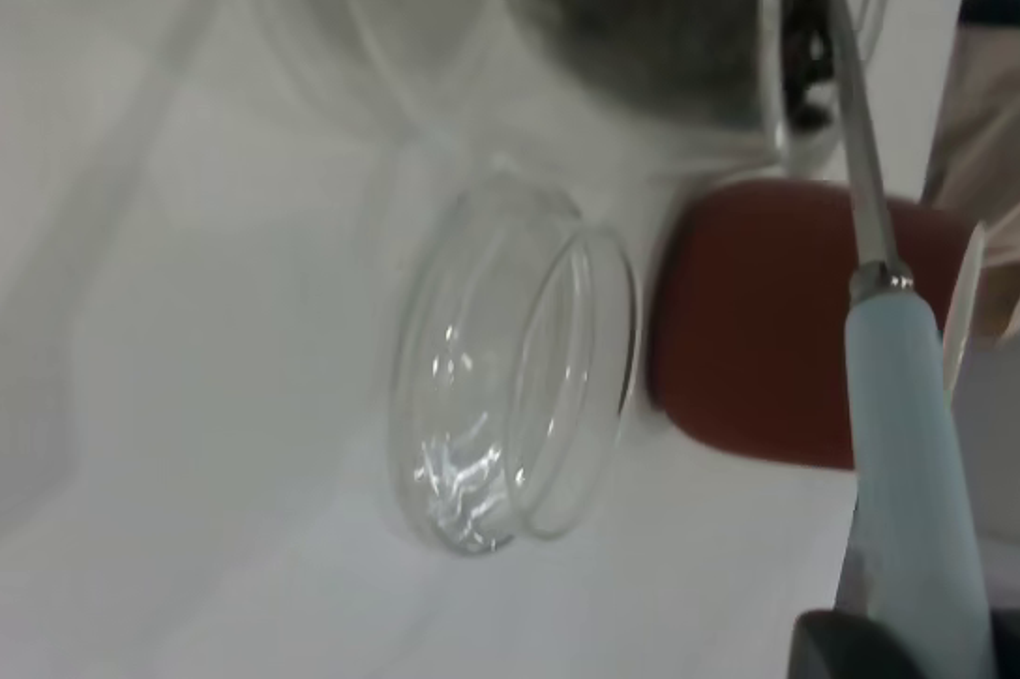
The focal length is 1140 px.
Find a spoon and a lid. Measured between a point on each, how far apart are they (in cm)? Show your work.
Spoon: at (914, 458), depth ≈ 12.0 cm
Lid: at (510, 391), depth ≈ 29.0 cm
Offset across the image ≈ 3.9 cm
Depth offset = 29.0 - 12.0 = 17.0 cm
Straight-line distance = sqrt(offset across the image^2 + depth offset^2) = sqrt(3.9^2 + 17.0^2) = 17.4 cm
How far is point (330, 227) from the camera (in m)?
0.208
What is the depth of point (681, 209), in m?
0.369
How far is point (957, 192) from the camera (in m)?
1.126
